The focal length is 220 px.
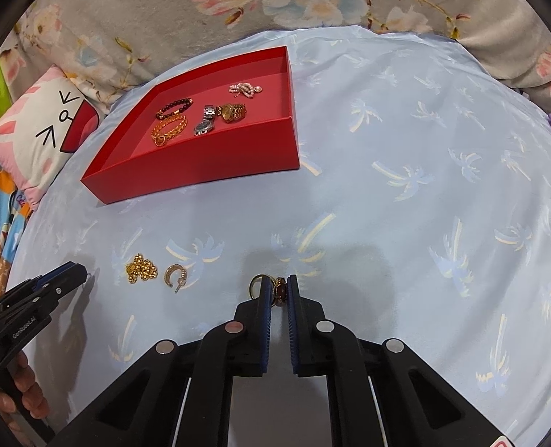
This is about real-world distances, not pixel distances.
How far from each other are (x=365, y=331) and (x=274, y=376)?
56 millimetres

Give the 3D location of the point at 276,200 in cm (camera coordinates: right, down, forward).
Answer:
(0.1, -1.7, 16.8)

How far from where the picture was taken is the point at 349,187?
6.33 inches

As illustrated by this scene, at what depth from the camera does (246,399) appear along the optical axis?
9.7 centimetres

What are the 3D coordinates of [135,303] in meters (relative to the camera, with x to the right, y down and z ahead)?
(-0.111, 0.062, 0.143)

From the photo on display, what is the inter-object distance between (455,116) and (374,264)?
0.237 meters

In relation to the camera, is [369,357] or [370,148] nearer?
[369,357]

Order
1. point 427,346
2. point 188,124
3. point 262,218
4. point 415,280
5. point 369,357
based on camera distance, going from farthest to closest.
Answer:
point 188,124
point 262,218
point 415,280
point 427,346
point 369,357

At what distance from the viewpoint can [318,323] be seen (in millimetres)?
76

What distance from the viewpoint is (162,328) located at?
129 millimetres

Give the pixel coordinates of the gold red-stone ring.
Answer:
(278, 292)

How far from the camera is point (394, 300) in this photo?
0.111 metres

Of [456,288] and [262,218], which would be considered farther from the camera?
[262,218]

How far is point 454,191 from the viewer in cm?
13.8

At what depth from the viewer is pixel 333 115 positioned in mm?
210

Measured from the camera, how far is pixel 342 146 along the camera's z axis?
0.186 m

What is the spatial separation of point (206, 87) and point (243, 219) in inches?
11.70

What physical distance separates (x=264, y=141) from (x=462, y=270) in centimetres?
16.6
